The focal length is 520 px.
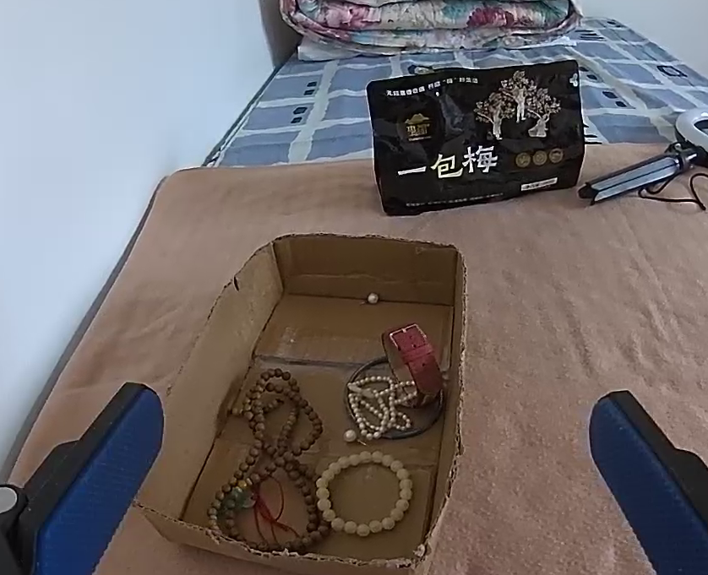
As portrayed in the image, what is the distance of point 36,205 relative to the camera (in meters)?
0.42

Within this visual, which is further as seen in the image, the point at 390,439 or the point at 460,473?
the point at 390,439

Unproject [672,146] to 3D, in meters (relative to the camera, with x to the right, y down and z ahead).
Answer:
(0.430, -0.183, 0.591)

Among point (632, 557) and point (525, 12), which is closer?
point (632, 557)

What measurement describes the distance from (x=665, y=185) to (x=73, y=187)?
666 millimetres

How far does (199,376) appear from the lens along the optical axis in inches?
13.59

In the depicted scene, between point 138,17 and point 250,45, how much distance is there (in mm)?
465

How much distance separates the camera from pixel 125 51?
0.55 metres

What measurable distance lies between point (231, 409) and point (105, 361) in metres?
0.14

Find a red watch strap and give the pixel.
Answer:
(416, 357)

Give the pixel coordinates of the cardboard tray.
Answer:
[356, 553]

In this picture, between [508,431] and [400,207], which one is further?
[400,207]

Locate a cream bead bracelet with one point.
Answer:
(366, 492)

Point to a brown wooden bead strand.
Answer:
(277,463)

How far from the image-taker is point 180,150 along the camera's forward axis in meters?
0.71

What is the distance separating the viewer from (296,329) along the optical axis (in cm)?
42.9

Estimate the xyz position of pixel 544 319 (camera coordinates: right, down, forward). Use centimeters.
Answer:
(15.7, 2.8, 41.3)

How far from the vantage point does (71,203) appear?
473 millimetres

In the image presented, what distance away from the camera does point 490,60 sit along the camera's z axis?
1.04 meters

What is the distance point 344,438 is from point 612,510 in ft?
0.60

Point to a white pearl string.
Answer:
(383,404)

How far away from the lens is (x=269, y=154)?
76.2 cm
